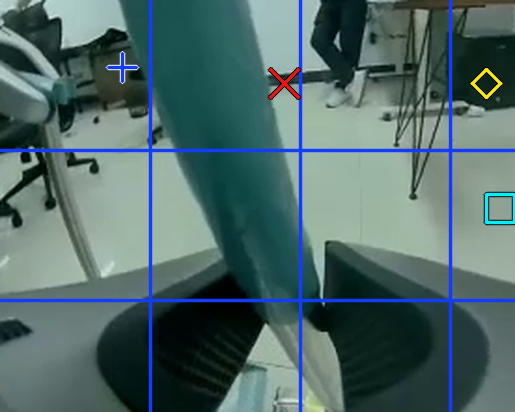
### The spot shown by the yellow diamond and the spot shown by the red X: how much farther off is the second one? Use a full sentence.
The offset in depth of the spot shown by the red X relative to the spot shown by the yellow diamond is 140 centimeters.

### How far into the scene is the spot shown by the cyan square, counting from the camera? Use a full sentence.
From the lens, the spot shown by the cyan square is about 85 centimeters away.

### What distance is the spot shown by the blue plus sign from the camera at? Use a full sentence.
Measured from the camera, the spot shown by the blue plus sign is 270 centimeters away.

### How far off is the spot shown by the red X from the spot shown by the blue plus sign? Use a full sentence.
From the spot shown by the blue plus sign to the spot shown by the red X it is 179 centimeters.

